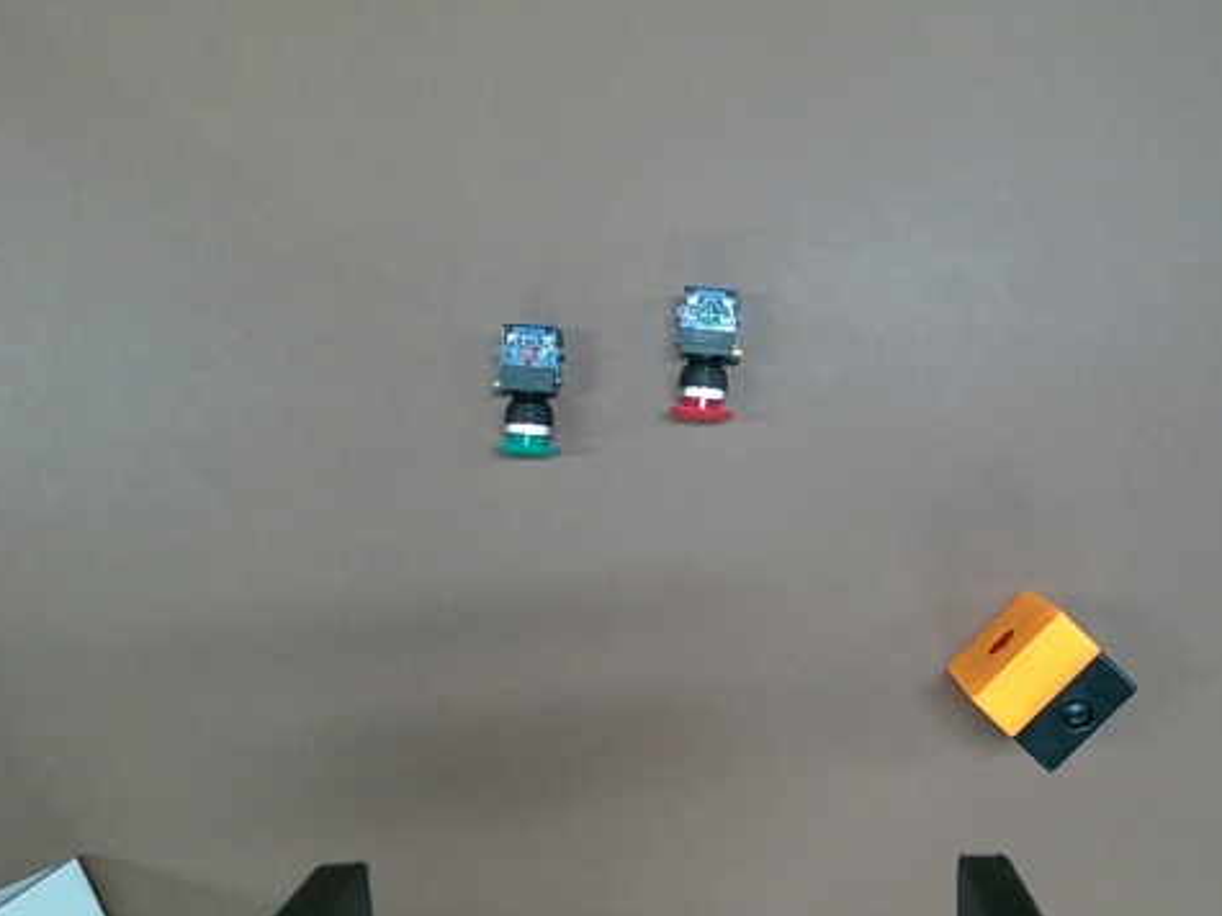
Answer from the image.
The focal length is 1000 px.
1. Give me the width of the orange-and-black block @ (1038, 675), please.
9.0 centimeters, roughly.
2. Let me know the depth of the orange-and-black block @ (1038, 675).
It's about 56.0 centimeters away.
